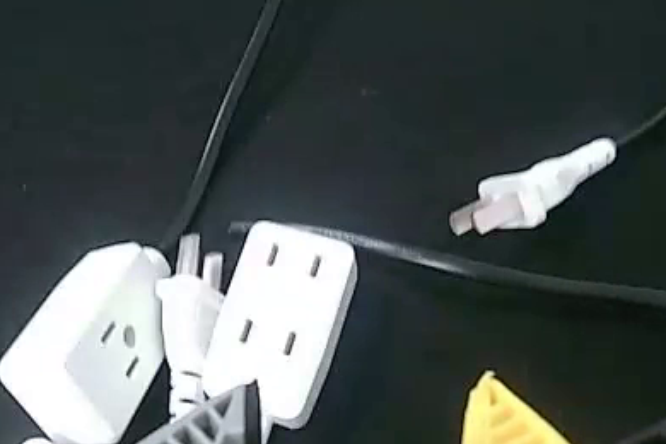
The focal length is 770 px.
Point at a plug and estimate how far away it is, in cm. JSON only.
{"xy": [183, 311], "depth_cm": 20.4}
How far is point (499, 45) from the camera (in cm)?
25.9
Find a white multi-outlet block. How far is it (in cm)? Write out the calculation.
Position in the image: (280, 311)
Edge pixels: (218, 315), (333, 353)
Span in the image = sqrt((333 - 218)**2 + (353 - 315)**2) = 121 px
Actual span ~ 3.2 cm
Depth = focal length * actual span / span in the image = 770 * 3.2 / 121 = 20.4 cm
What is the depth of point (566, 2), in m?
0.27
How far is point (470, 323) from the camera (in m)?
0.21
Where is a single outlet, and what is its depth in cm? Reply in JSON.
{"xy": [82, 361], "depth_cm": 18.3}
